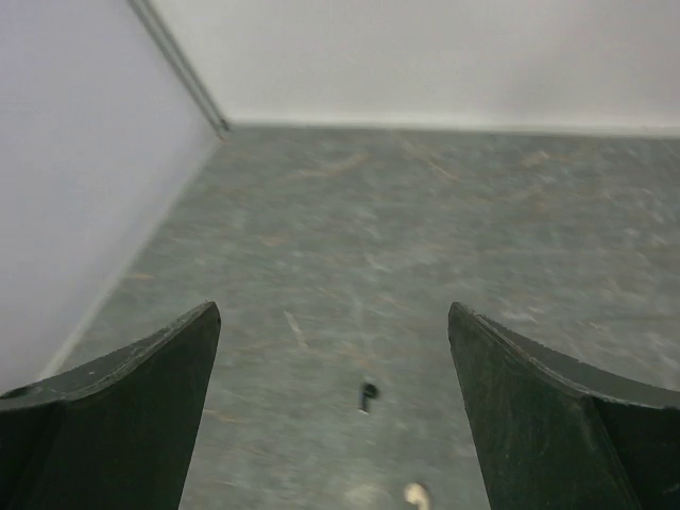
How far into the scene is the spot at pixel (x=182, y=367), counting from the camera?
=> About 0.115 metres.
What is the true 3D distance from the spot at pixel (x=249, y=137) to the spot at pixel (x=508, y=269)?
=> That's roughly 0.577 metres.
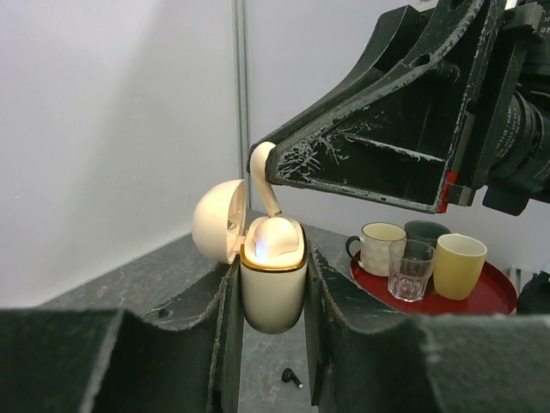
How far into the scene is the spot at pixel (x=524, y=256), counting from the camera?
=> About 0.709 metres.
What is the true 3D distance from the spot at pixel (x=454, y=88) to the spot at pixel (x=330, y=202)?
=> That's roughly 0.771 metres.
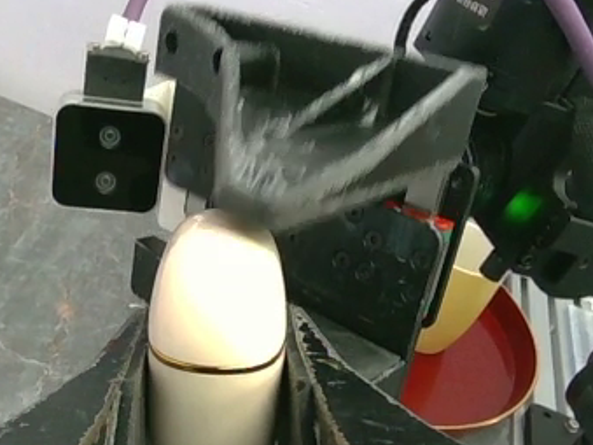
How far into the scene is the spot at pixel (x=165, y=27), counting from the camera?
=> About 0.213 metres.
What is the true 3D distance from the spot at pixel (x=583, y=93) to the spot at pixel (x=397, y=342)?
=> That's roughly 0.129 metres.
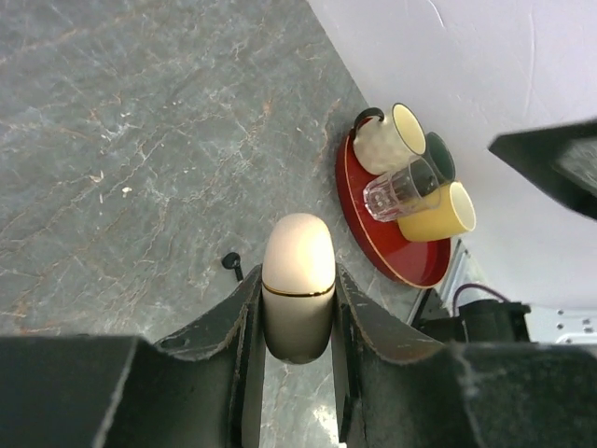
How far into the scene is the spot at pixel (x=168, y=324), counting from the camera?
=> About 0.307 metres.
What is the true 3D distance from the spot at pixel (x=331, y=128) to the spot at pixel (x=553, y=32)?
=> That's roughly 0.360 metres.
